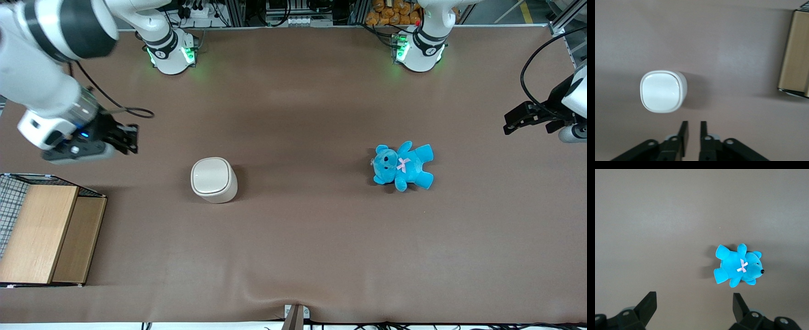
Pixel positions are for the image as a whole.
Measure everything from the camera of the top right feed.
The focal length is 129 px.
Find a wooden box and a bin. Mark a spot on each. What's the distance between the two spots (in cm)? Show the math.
Wooden box: pixel (795, 54), depth ≈ 46.9 cm
Bin: pixel (662, 91), depth ≈ 39.4 cm
Gap across the image ≈ 48.1 cm
Depth gap = 46.9 − 39.4 = 7.5 cm
Straight-line distance = √(gap across the image² + depth gap²) = √(48.1² + 7.5²) = 48.7 cm
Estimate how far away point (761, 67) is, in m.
0.50
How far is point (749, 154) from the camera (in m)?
0.09
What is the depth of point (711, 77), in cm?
51.0
